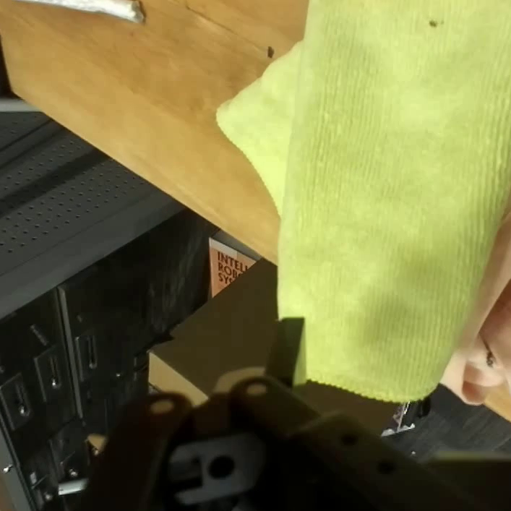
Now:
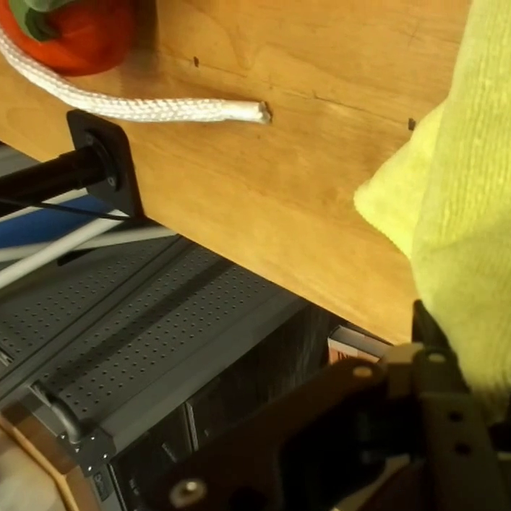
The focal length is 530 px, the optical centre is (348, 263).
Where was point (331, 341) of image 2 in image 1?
[212, 240]
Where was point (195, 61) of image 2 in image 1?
out of view
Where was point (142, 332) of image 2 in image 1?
[12, 211]
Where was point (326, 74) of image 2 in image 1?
out of view
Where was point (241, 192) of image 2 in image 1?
[113, 85]
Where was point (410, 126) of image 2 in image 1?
[269, 54]
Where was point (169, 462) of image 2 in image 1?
[37, 343]
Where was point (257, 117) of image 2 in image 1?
[130, 15]
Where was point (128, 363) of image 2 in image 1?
out of view
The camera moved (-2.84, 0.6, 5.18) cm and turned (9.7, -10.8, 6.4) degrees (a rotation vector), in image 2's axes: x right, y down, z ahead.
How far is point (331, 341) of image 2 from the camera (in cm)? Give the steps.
Match in image 1: (212, 240)
Lens distortion: small
Without the rotation = (212, 240) rotated by (-9.7, 10.8, -6.4) degrees = (317, 339)
Disparity in x = 317 − 331 = -14 px
Pixels from centre = 317 − 348 = -31 px
Depth = (focal length × move right − pixels from centre × move ahead) / disparity = (530 × (-2.84) − (-31) × 5.18) / (-14) = (-1505.2 − (-160.58)) / (-14) = -1344.62 / (-14) = 96.0 cm
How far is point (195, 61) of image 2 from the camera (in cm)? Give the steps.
Match in image 1: out of view, so can't triangulate
Depth by eye ≈ 34.5 cm
